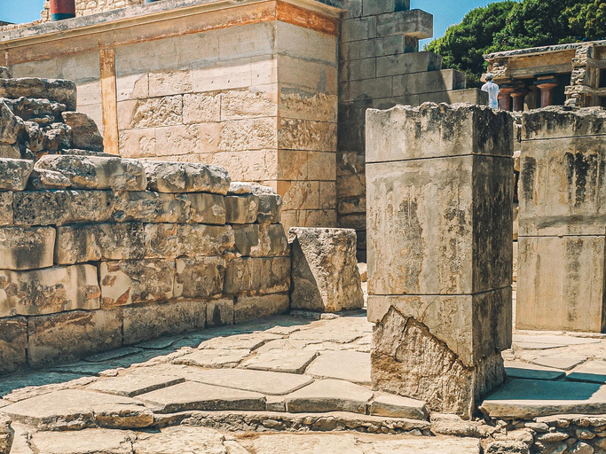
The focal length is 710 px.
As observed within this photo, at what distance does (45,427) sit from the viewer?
4.10 m

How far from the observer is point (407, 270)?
447 cm

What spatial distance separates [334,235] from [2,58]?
7414 millimetres

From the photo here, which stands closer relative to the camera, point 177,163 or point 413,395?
point 413,395

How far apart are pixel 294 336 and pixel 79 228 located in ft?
6.95

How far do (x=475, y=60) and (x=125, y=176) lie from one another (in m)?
30.4

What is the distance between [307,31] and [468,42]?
2668 centimetres

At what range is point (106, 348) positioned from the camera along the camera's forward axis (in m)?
6.06

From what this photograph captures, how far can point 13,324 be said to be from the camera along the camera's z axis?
5.36 metres

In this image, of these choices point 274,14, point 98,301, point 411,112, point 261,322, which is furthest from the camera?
point 274,14

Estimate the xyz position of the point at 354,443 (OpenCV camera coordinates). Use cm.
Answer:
(29, 123, 404)

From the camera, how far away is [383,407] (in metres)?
4.32

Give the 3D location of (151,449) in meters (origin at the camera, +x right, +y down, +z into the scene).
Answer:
(-0.83, 1.21, 3.89)

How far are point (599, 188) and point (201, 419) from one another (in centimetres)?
396

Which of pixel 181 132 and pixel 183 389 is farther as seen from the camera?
pixel 181 132

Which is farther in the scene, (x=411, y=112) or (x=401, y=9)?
(x=401, y=9)

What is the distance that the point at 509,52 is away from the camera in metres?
22.3

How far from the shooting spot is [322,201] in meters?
10.2

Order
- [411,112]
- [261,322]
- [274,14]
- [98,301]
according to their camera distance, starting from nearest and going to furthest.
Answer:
[411,112] → [98,301] → [261,322] → [274,14]

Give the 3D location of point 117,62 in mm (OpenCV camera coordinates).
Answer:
(-2783, -2470, 10738)

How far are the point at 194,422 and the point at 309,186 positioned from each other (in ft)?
19.4

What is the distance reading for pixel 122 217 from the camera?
6218mm

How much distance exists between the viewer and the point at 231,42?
9.78 metres
